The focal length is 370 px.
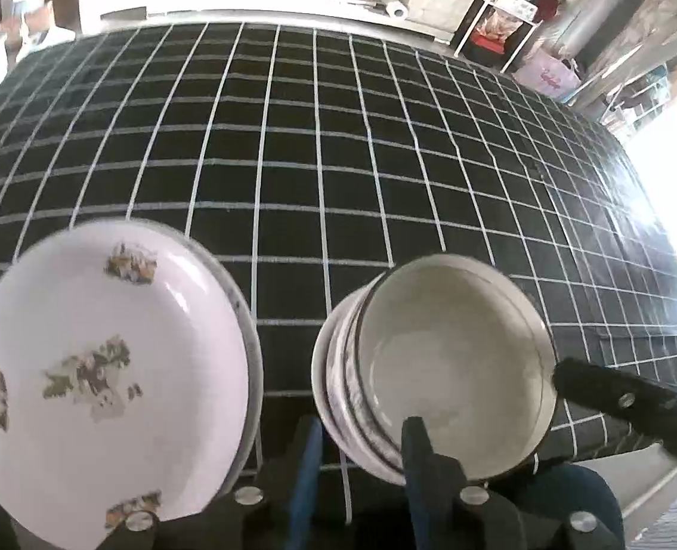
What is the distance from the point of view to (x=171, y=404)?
0.166 meters

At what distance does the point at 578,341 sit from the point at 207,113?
0.386 m

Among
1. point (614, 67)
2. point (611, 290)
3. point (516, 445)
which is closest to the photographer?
point (516, 445)

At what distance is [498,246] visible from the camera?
29.6 cm

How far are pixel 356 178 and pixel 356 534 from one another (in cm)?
25.2

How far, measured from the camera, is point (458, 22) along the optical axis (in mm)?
1467

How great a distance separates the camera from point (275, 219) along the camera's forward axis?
250mm

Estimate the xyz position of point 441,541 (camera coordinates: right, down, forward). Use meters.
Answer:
(0.020, 0.052, 0.056)

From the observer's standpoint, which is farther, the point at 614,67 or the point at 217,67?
the point at 614,67

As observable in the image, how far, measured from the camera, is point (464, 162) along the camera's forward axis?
1.121 feet

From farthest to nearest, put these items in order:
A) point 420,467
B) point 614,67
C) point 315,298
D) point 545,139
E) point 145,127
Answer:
point 614,67 → point 545,139 → point 145,127 → point 315,298 → point 420,467

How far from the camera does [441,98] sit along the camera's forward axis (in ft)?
1.308

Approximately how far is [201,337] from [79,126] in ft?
0.824

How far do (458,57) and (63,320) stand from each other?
77.53 inches

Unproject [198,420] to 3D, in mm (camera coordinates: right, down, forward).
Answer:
(-73, 72, 166)

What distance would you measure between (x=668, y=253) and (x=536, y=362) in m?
0.541

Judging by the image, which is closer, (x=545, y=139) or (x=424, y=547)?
(x=424, y=547)

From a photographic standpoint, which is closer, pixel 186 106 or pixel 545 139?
pixel 186 106

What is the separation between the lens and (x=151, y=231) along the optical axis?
0.611 ft

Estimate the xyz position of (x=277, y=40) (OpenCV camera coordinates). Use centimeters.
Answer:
(-7.8, -29.4, 38.3)

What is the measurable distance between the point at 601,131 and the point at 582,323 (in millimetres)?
554

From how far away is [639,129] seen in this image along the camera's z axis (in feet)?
5.038

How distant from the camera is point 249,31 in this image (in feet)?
1.260
